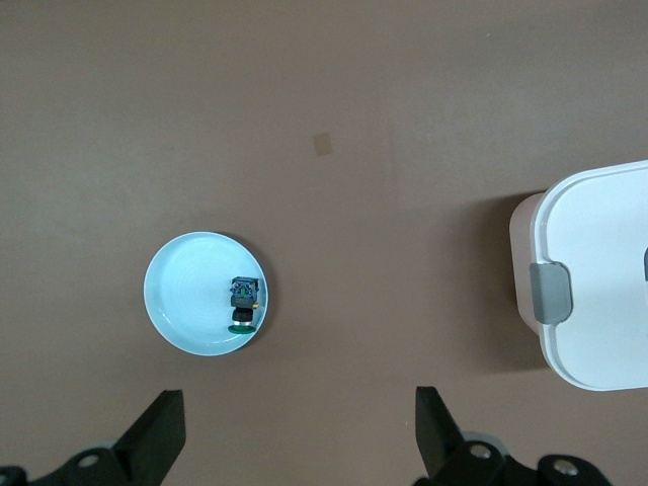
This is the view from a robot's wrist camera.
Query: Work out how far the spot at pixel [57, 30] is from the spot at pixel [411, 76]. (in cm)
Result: Best guess: 50.9 cm.
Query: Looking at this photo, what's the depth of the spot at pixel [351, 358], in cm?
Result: 58.3 cm, roughly.
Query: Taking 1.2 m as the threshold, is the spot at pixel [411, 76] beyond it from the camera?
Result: no
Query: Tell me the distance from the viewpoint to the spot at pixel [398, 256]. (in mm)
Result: Roughly 562 mm.
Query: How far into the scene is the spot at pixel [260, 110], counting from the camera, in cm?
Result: I'd estimate 55.3 cm.
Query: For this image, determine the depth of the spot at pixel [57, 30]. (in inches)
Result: Depth: 22.0 in.
